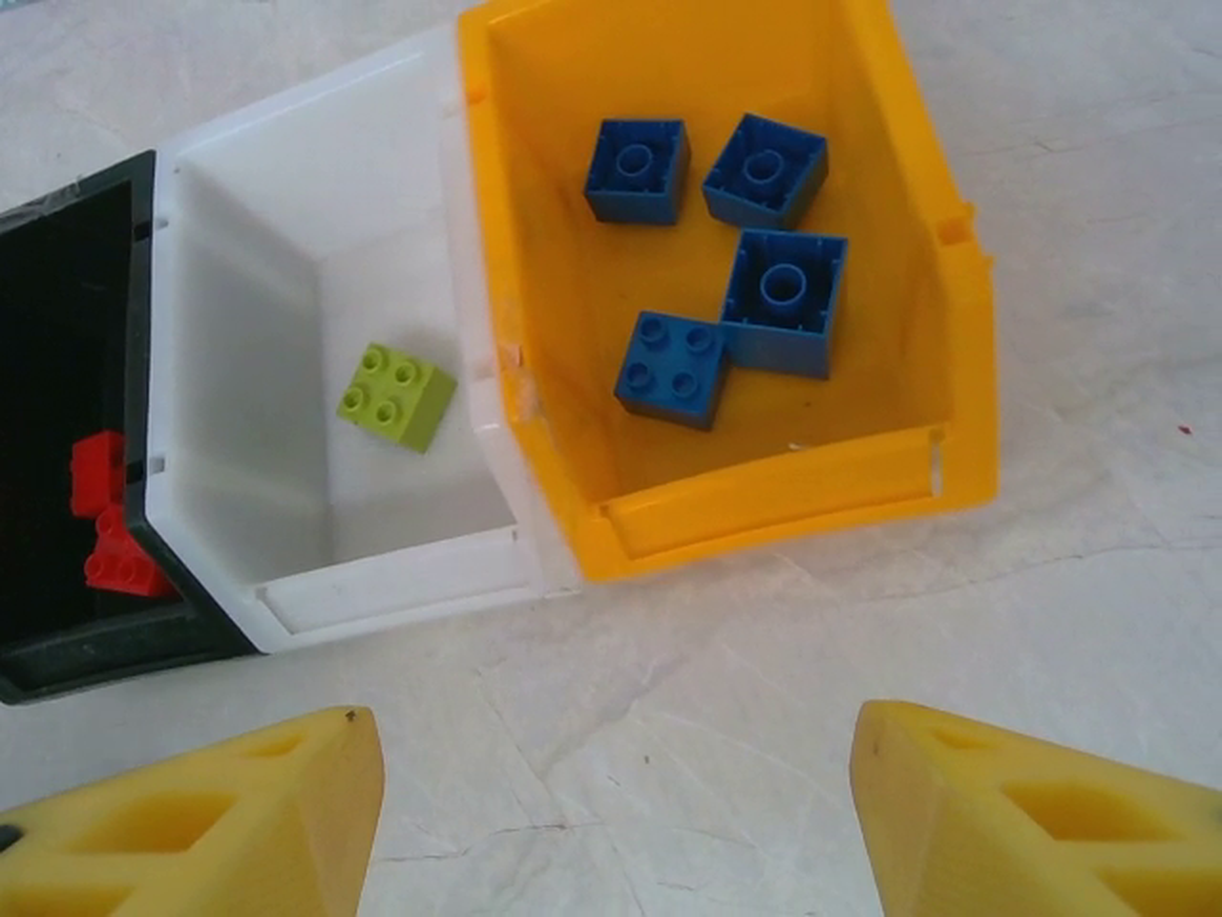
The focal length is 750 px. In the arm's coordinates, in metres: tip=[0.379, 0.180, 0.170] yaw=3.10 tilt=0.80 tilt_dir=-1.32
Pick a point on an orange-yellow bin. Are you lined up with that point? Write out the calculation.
Orange-yellow bin: pixel (888, 440)
Going straight down, the gripper lands at: (752, 710)
Gap right in the picture ~ 0.046 m
Gap up in the picture ~ 0.070 m
Picture right, in the arm's axes = (cos(yaw), sin(yaw)) = (cos(3.10), sin(3.10)) = (-0.999, 0.042)
Picture up, in the arm's axes = (-sin(yaw), cos(yaw)) = (-0.042, -0.999)
Move = gap right * picture right + gap up * picture up = 0.046 * (-0.999, 0.042) + 0.070 * (-0.042, -0.999) = (-0.049, -0.068) m
Target = tip + move = (0.379, 0.180) + (-0.049, -0.068) = (0.330, 0.112) m
Length of the move = sqrt((-0.049)**2 + (-0.068)**2) = 0.084 m
Lined up (within 0.02 m)? 0.084 >= 0.02, so no
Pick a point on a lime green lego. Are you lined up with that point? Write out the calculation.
Lime green lego: pixel (396, 396)
Going straight down, the gripper lands at: (752, 710)
Gap right in the picture ~ -0.122 m
Gap up in the picture ~ 0.112 m
Picture right, in the arm's axes = (cos(yaw), sin(yaw)) = (cos(3.10), sin(3.10)) = (-0.999, 0.042)
Picture up, in the arm's axes = (-sin(yaw), cos(yaw)) = (-0.042, -0.999)
Move = gap right * picture right + gap up * picture up = -0.122 * (-0.999, 0.042) + 0.112 * (-0.042, -0.999) = (0.117, -0.117) m
Target = tip + move = (0.379, 0.180) + (0.117, -0.117) = (0.496, 0.063) m
Length of the move = sqrt(0.117**2 + (-0.117)**2) = 0.165 m
Lined up (within 0.02 m)? 0.165 >= 0.02, so no
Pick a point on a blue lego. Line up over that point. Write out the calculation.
Blue lego: pixel (766, 180)
Going straight down, the gripper lands at: (752, 710)
Gap right in the picture ~ 0.019 m
Gap up in the picture ~ 0.177 m
Picture right, in the arm's axes = (cos(yaw), sin(yaw)) = (cos(3.10), sin(3.10)) = (-0.999, 0.042)
Picture up, in the arm's axes = (-sin(yaw), cos(yaw)) = (-0.042, -0.999)
Move = gap right * picture right + gap up * picture up = 0.019 * (-0.999, 0.042) + 0.177 * (-0.042, -0.999) = (-0.026, -0.176) m
Target = tip + move = (0.379, 0.180) + (-0.026, -0.176) = (0.353, 0.004) m
Length of the move = sqrt((-0.026)**2 + (-0.176)**2) = 0.178 m
Lined up to begin with (within 0.02 m)? 0.178 >= 0.02, so no
